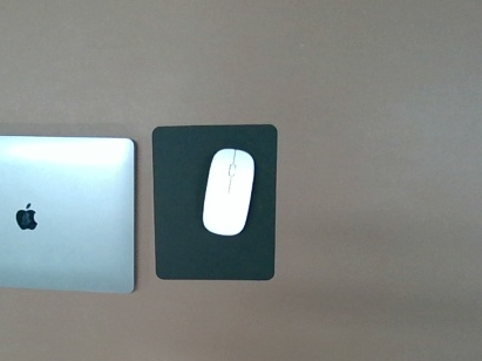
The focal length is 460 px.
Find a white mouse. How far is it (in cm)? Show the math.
Location: (232, 167)
Endpoints: (221, 235), (235, 149)
Apparent span = √((235 - 221)² + (235 - 149)²) = 87 px
Actual span ≈ 11.1 cm
Depth = focal length × actual span / apparent span = 460 × 11.1 / 87 = 58.7 cm
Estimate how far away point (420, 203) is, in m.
0.594
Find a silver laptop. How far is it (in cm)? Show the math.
Location: (24, 211)
Endpoints: (24, 287), (27, 136)
Apparent span = √((27 - 24)² + (287 - 136)²) = 151 px
Actual span ≈ 21.1 cm
Depth = focal length × actual span / apparent span = 460 × 21.1 / 151 = 64.3 cm
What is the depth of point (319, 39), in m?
0.563
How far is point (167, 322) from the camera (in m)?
0.652
